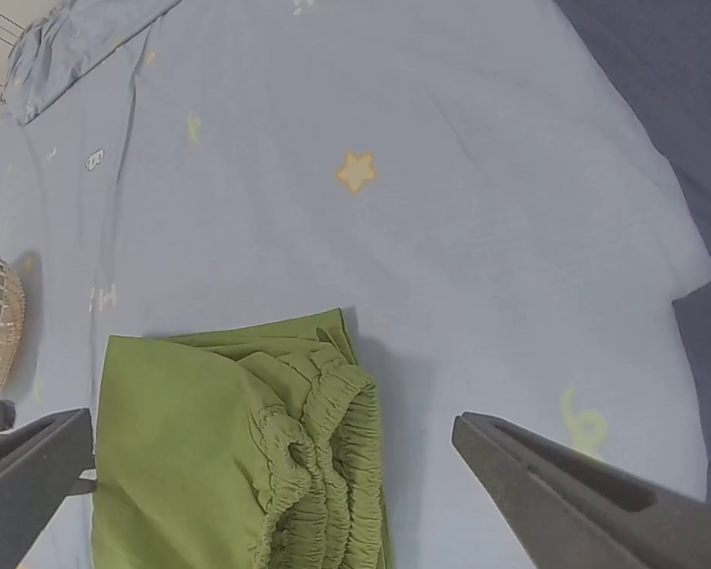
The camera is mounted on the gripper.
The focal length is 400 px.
Which is closer to the camera if you compare the point at 204,64 and the point at 213,193? Answer: point at 213,193
Along the viewing direction, how far away is the point at 582,88 (mm)? Number only. Answer: 244
Out of the point at 454,70 and the point at 604,176, which is closer in? Answer: point at 604,176
i need the depth for the point at 468,82
Use mm. Number only. Answer: 280
